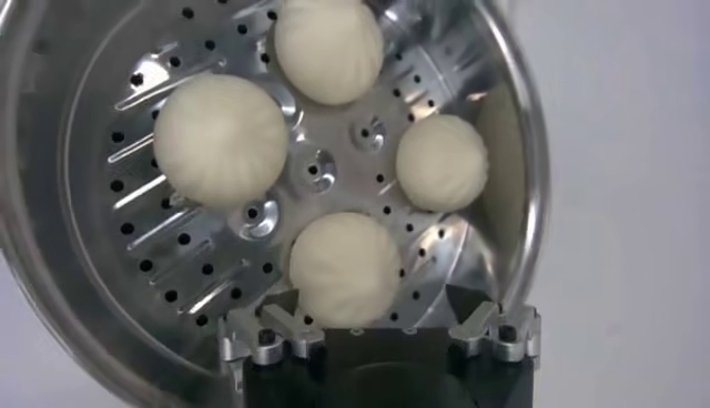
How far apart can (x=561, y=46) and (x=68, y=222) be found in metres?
0.51

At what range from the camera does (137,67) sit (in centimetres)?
21.5

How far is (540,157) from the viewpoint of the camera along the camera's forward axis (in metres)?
0.26

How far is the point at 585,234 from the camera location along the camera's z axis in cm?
40.6

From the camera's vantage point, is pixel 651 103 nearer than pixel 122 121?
No

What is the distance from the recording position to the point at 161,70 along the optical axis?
0.22 meters

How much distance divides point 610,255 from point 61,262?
0.47 meters

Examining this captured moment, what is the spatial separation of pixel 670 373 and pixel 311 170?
421 mm

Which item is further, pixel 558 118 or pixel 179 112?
pixel 558 118

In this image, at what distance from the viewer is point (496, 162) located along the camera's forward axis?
282mm

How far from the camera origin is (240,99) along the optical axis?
184mm

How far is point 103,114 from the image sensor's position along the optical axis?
20.6 centimetres

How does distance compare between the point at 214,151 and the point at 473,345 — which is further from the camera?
the point at 214,151

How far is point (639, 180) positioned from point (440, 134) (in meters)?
0.29

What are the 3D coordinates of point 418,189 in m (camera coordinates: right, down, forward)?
(0.044, -0.016, 0.264)

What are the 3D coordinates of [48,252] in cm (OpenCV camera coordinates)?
(-12.6, 1.7, 14.7)

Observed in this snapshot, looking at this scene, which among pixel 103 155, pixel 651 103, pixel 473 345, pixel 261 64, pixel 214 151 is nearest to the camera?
pixel 473 345

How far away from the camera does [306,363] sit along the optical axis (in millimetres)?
144

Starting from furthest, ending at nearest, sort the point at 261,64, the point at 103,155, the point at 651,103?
the point at 651,103
the point at 261,64
the point at 103,155

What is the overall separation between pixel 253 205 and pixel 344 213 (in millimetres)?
61

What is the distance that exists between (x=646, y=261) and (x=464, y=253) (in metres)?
0.24

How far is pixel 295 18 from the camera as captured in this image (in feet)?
0.74

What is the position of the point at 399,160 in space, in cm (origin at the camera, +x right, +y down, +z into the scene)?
(3.1, -3.7, 27.1)
